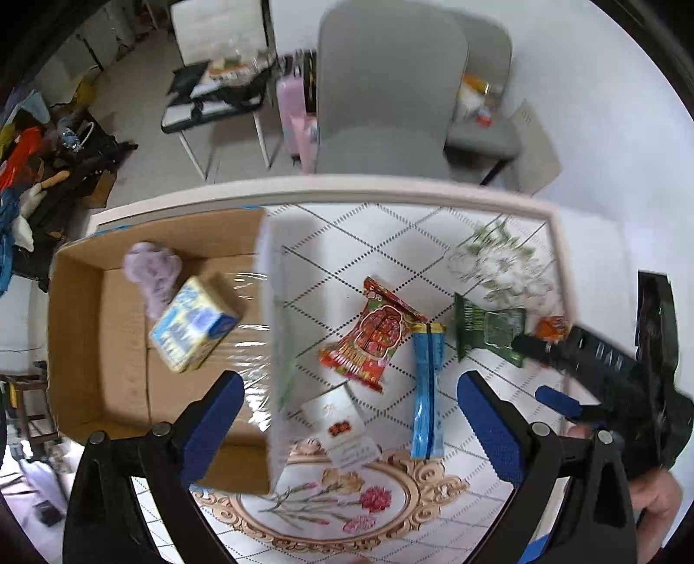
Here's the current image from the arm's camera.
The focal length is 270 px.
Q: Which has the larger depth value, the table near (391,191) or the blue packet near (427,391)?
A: the table
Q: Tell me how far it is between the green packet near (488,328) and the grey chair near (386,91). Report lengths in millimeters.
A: 658 millimeters
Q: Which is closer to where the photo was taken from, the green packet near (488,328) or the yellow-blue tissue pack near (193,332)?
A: the yellow-blue tissue pack
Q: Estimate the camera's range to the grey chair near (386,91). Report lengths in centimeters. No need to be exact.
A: 56 centimeters
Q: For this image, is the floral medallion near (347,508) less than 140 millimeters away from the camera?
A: no
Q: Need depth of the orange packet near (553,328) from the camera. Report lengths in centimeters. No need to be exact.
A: 29 centimeters
